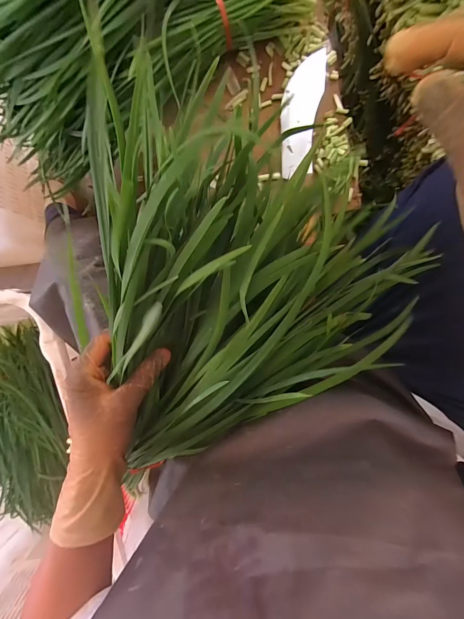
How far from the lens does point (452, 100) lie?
13.6 centimetres

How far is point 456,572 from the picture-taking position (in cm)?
14.7

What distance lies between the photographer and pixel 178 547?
0.692 ft

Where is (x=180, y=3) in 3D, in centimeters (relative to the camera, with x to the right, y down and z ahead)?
(-6.8, -40.0, 37.4)

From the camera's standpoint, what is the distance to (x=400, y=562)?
157 millimetres

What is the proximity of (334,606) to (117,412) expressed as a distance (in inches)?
7.43

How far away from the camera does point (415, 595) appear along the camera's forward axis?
144mm

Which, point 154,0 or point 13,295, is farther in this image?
point 13,295

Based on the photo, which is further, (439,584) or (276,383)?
(276,383)

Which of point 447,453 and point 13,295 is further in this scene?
point 13,295

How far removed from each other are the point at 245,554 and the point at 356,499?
83 millimetres

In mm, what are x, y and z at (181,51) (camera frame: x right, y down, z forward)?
(-70, -353, 393)

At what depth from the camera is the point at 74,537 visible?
9.99 inches

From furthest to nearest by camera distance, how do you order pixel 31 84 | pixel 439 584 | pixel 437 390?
pixel 31 84, pixel 437 390, pixel 439 584

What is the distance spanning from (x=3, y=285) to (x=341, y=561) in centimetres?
110.6

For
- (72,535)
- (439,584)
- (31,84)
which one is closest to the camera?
(439,584)

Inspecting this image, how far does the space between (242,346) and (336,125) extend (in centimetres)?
41.0

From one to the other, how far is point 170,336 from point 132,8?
435mm

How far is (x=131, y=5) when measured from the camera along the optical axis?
370 mm

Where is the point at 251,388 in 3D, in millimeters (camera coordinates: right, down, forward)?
(20, 82, 298)

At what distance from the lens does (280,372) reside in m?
0.30

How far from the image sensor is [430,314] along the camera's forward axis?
13.79 inches

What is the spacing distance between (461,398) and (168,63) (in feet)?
1.93
